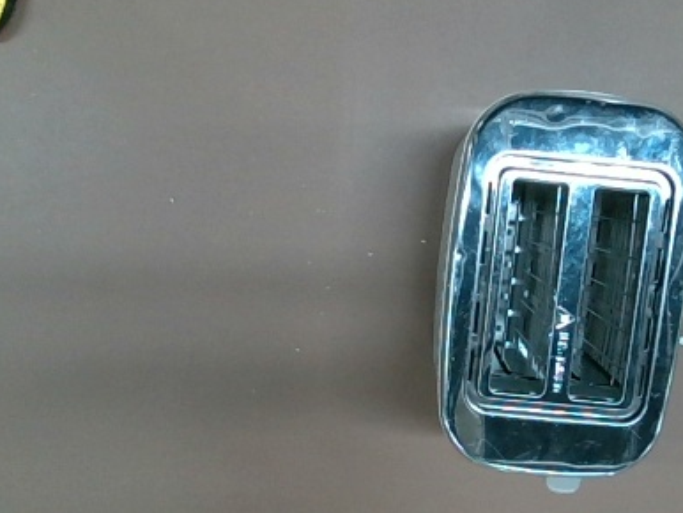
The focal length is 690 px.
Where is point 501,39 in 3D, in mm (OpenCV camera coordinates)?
(139, -187, 587)

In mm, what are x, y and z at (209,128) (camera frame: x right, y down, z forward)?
(-113, -111, 622)

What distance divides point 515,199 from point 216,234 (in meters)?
0.28

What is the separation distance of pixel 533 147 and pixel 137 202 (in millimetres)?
370

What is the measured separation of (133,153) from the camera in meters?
0.63

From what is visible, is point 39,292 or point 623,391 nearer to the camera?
point 623,391

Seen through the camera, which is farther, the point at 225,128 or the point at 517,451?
the point at 225,128

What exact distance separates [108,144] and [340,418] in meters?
0.32

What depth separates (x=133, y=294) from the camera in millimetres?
642

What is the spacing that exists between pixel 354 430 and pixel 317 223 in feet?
0.63

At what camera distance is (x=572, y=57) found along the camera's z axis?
58.1 cm

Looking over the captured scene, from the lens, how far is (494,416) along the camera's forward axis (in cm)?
43.2

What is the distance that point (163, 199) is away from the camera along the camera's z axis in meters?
0.63

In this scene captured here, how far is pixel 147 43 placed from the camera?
623 millimetres

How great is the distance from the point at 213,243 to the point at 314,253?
9.0cm

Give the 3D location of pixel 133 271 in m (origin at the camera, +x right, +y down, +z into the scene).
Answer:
(-0.184, 0.014, 0.640)

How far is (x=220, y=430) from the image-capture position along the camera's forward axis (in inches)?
25.35

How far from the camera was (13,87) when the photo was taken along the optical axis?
63.9 centimetres

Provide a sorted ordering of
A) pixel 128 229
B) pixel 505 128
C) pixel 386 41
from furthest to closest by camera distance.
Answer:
1. pixel 128 229
2. pixel 386 41
3. pixel 505 128

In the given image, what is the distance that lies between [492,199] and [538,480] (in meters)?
0.33

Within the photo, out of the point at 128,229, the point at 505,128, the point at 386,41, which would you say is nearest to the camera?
the point at 505,128

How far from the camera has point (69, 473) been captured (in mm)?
664
